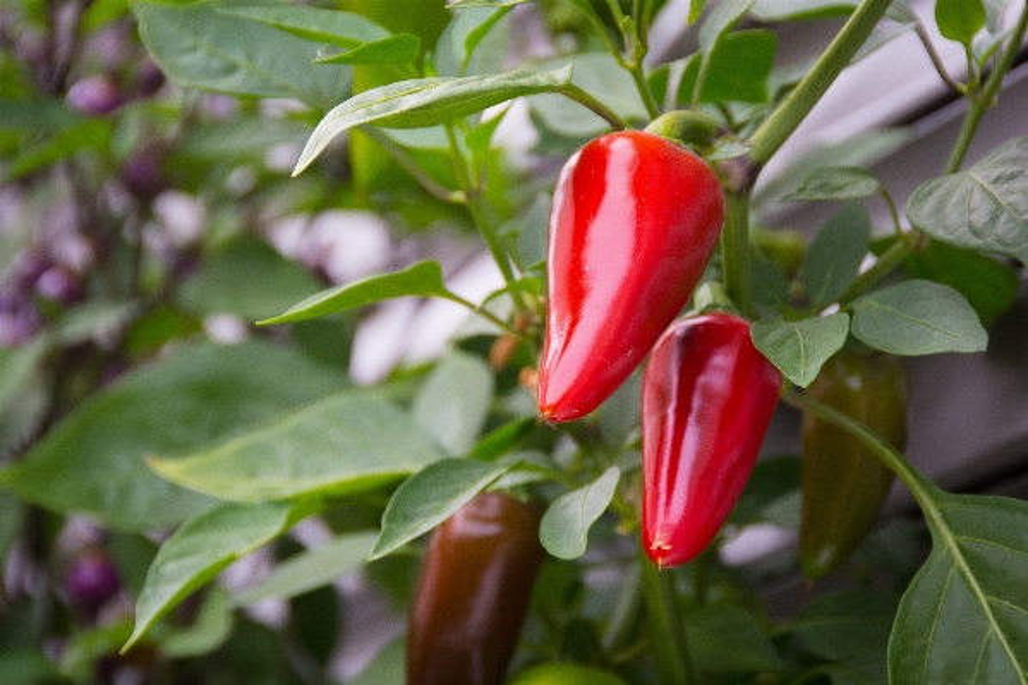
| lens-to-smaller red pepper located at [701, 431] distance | 0.301 m |
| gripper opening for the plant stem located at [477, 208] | 0.004 m |
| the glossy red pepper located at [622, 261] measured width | 0.029 m |
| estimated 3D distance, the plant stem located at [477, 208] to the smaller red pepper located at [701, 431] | 0.096 m |
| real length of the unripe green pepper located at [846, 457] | 0.056 m |
